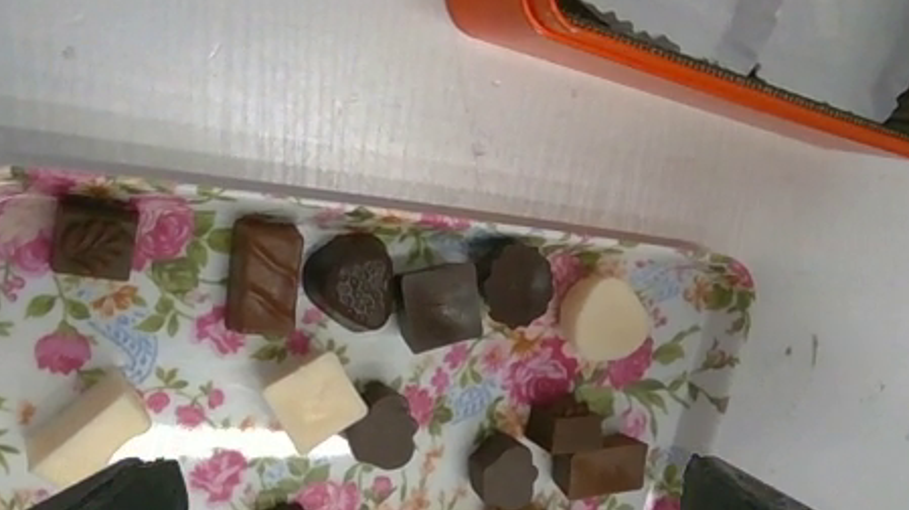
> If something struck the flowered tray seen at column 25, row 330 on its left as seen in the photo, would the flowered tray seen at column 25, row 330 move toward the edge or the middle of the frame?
the middle
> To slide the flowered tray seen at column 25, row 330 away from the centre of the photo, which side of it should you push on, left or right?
right
